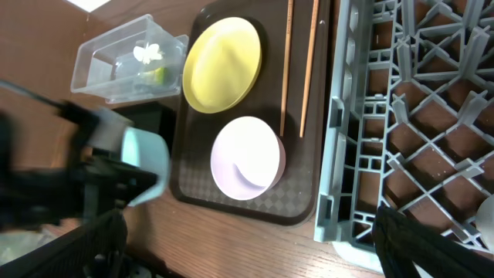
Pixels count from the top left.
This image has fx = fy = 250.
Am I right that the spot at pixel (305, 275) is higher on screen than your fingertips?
no
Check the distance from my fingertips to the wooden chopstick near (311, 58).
13.0 in
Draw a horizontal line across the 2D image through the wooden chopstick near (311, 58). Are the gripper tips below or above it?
below
